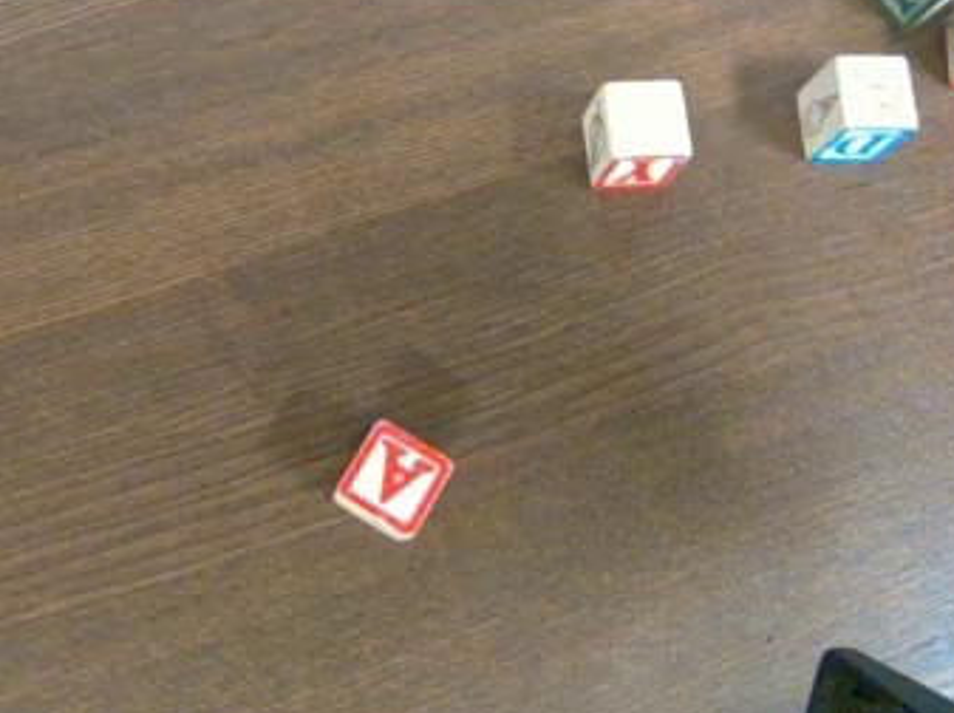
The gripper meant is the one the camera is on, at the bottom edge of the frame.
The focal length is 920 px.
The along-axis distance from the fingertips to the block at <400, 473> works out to 19.5 centimetres.
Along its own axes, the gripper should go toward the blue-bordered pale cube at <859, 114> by 19.1 centimetres to the right and 1.0 centimetres up.
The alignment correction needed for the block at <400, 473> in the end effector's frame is 1.3 centimetres to the right and 9.2 centimetres down.
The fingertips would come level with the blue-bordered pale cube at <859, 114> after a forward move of 29.0 centimetres.
